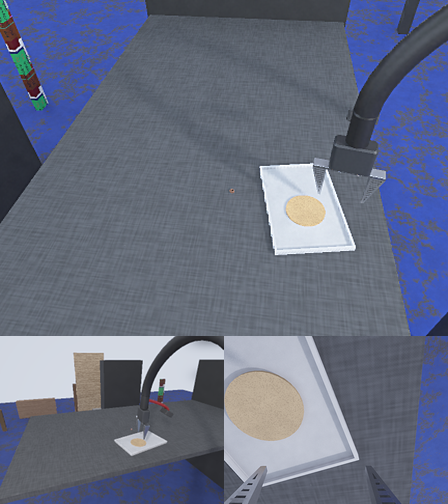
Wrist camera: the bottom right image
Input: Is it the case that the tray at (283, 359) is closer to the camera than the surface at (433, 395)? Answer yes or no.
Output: yes
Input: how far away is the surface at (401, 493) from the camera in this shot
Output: around 29.9 cm
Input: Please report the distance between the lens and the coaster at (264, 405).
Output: around 20.3 cm
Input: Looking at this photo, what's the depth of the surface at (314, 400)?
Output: around 20.6 cm
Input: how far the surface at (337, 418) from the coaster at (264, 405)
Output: around 8.4 cm
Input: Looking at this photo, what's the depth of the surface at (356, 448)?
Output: around 24.8 cm
